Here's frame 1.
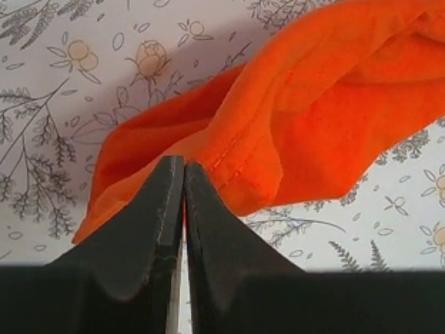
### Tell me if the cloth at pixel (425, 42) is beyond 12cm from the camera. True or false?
true

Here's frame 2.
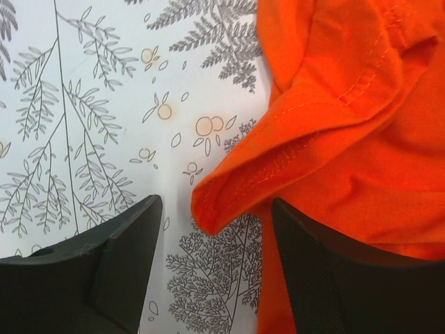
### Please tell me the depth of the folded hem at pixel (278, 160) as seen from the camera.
11.6cm

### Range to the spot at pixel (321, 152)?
10.7cm

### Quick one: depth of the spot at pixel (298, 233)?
9.9cm

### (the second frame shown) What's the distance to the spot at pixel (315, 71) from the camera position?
13.2cm

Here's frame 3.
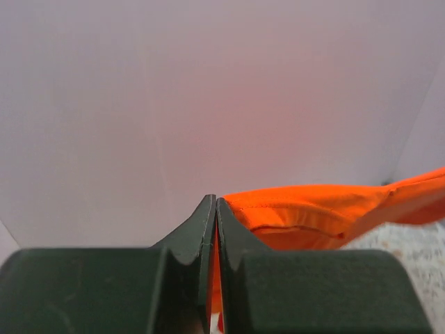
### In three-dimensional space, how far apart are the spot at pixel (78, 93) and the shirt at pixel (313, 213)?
53.5cm

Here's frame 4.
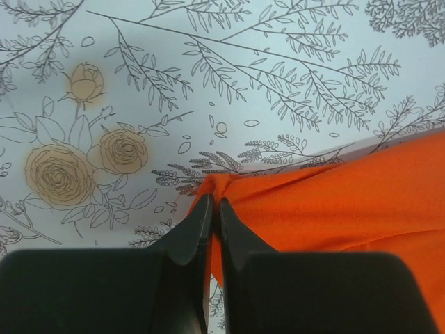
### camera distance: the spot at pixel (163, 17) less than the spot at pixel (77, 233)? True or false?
true

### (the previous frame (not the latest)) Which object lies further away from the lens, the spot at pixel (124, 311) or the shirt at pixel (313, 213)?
the shirt at pixel (313, 213)

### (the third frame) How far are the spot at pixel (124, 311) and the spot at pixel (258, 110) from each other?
68.1cm

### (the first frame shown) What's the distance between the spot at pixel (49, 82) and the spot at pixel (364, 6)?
16.0cm

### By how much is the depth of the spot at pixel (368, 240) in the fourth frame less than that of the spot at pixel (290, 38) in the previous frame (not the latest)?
44.4cm

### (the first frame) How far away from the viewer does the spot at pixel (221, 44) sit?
30.1cm

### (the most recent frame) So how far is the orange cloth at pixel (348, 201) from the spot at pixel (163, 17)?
14.0cm

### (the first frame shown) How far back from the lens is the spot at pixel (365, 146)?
30.5cm

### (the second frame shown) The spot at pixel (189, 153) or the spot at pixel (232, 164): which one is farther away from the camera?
the spot at pixel (189, 153)

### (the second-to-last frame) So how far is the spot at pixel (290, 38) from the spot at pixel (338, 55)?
14.7cm

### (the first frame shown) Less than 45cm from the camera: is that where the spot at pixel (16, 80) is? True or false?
true

